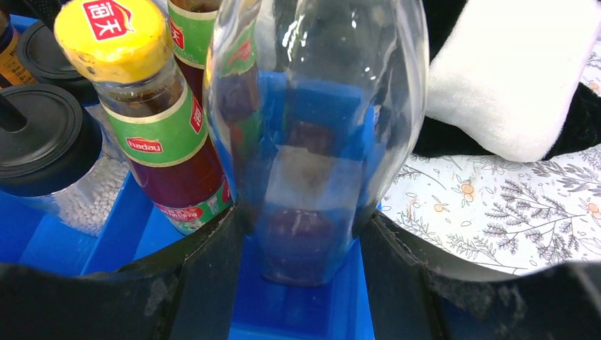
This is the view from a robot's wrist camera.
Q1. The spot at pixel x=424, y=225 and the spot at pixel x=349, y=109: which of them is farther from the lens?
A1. the spot at pixel x=424, y=225

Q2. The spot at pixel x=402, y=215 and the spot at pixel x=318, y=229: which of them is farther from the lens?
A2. the spot at pixel x=402, y=215

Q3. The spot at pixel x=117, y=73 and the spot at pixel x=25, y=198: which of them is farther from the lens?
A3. the spot at pixel x=25, y=198

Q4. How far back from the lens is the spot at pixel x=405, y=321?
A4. 79 mm

